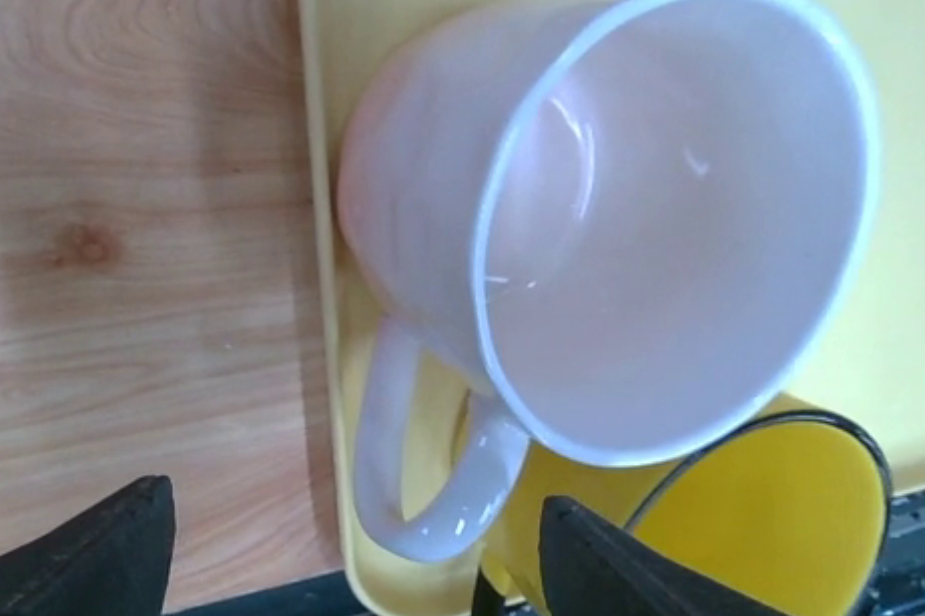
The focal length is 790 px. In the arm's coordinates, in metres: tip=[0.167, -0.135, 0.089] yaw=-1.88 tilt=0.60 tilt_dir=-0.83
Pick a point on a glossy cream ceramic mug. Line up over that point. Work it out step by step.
Glossy cream ceramic mug: at (606, 195)
Going straight down, the gripper lands at: (266, 372)
Error right in the picture ≈ 0.088 m
Error up in the picture ≈ 0.049 m
Picture right, in the arm's axes = (cos(yaw), sin(yaw)) = (cos(-1.88), sin(-1.88)) = (-0.304, -0.953)
Picture up, in the arm's axes = (-sin(yaw), cos(yaw)) = (0.953, -0.304)
Move = error right × picture right + error up × picture up = 0.088 × (-0.304, -0.953) + 0.049 × (0.953, -0.304) = (0.020, -0.099) m
Target = tip + move = (0.167, -0.135) + (0.020, -0.099) = (0.187, -0.234) m
Distance to move = √(0.020² + (-0.099)²) = 0.101 m
Lined up to begin with (within 0.02 m)? 0.101 ≥ 0.02, so no
